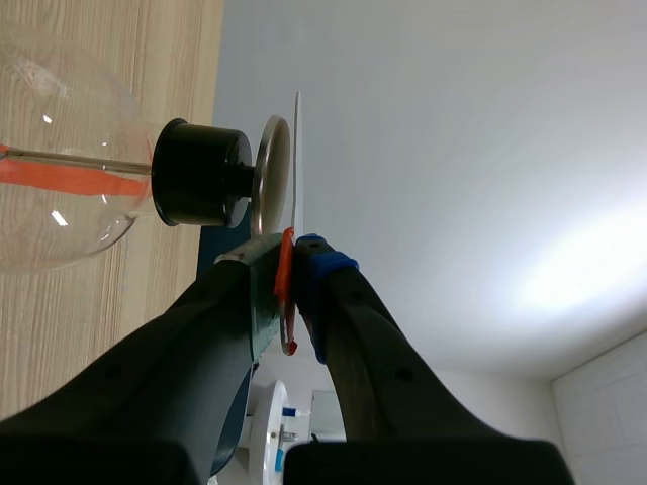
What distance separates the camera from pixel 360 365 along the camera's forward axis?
7.3 centimetres

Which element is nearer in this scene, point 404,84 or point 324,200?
point 404,84

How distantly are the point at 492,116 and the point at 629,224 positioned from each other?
747mm

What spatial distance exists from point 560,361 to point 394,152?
204.7 centimetres

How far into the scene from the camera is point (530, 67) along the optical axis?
976 mm

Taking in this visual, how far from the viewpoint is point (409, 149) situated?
1.210 m

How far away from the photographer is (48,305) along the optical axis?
0.253m

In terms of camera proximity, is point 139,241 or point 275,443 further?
point 275,443

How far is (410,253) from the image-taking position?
1658 mm

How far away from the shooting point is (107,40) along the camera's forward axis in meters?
0.279

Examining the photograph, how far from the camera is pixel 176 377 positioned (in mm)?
69

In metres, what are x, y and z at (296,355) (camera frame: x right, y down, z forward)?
(-0.232, 0.815, 2.803)

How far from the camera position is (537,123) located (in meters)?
1.104

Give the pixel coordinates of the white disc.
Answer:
(298,152)

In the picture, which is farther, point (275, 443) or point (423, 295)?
point (275, 443)

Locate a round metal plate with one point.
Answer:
(270, 172)

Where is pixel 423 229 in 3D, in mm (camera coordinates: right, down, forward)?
(360, -40, 1528)

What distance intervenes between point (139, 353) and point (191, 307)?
17mm

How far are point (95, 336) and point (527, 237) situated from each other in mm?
1535

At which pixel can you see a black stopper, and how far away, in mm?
(200, 175), 133 mm
